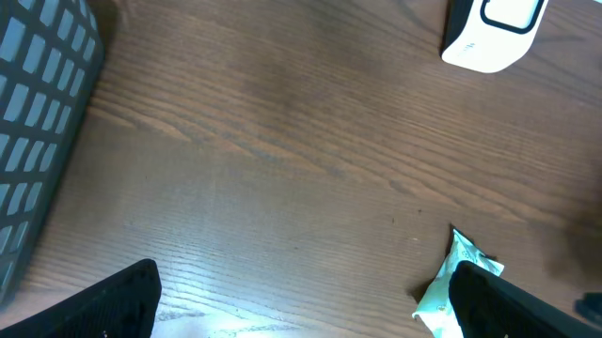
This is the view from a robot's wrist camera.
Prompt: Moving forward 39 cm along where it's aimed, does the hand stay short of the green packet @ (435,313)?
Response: no

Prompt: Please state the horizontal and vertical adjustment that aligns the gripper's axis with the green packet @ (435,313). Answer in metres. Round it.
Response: In the tool frame, pointing the fingers straight at the green packet @ (435,313) calls for a shift of 0.17 m right and 0.25 m down.

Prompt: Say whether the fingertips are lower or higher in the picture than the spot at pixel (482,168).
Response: The fingertips are lower in the picture.

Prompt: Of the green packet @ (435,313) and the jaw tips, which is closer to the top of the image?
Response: The jaw tips are closer to the top edge than the green packet @ (435,313).

